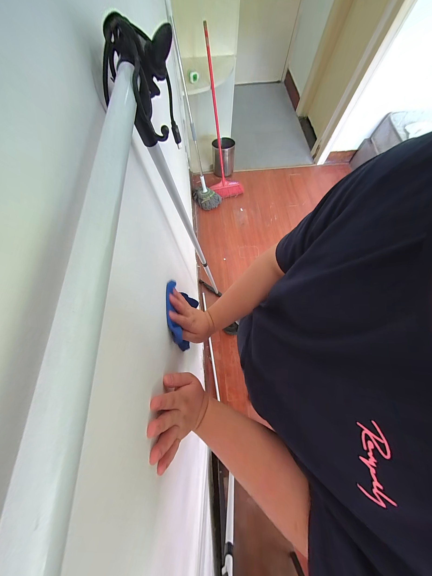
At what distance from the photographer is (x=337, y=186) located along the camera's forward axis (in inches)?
10.74

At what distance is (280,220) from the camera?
5.626ft

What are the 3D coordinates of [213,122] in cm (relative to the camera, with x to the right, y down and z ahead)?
(-2.6, -161.0, 179.0)

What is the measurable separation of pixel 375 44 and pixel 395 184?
1.88 meters

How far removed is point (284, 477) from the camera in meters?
0.27

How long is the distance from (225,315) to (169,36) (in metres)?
0.42

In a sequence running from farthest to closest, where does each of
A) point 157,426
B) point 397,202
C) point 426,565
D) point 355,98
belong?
point 355,98, point 157,426, point 397,202, point 426,565

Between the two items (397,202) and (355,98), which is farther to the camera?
(355,98)

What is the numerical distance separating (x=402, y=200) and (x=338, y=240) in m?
0.06

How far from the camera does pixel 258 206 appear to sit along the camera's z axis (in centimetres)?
173.0

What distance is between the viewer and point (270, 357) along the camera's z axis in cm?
30.3

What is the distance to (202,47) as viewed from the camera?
1451mm

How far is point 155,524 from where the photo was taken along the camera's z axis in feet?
1.51

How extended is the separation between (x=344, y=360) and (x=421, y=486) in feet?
0.31

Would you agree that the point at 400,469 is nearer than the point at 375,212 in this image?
Yes

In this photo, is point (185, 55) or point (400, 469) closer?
point (400, 469)

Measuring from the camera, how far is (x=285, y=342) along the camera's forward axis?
0.28 m

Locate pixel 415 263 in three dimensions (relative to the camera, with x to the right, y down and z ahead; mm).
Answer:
(181, -23, 168)

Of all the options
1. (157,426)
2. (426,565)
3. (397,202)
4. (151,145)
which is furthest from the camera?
(151,145)

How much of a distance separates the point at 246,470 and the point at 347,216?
1.317 feet

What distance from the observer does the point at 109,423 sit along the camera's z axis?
1.735 ft

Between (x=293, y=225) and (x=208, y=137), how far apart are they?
1.35 metres

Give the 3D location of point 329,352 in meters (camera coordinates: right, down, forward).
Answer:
(0.134, 0.077, 0.218)
